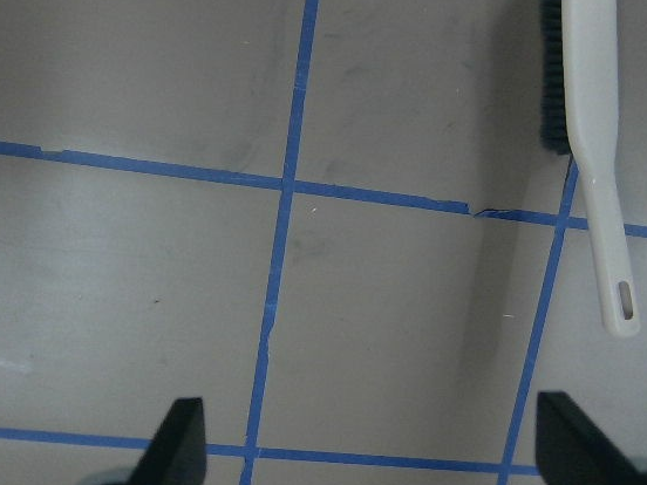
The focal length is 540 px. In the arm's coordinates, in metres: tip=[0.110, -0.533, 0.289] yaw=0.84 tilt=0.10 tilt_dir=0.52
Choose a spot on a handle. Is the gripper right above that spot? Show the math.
Handle: at (620, 314)
Going straight down, the gripper lands at: (308, 237)
Error right in the image ≈ 0.219 m
Error up in the image ≈ -0.049 m
Image right, in the arm's axes = (cos(yaw), sin(yaw)) = (cos(0.84), sin(0.84)) = (0.667, 0.745)
Image up, in the arm's axes = (-sin(yaw), cos(yaw)) = (-0.745, 0.667)
Move = error right × image right + error up × image up = 0.219 × (0.667, 0.745) + (-0.049) × (-0.745, 0.667) = (0.183, 0.130) m
Goal = tip + move = (0.110, -0.533) + (0.183, 0.130) = (0.293, -0.403) m
Distance to move = √(0.183² + 0.130²) = 0.224 m
Lined up (within 0.02 m)? 0.224 ≥ 0.02, so no
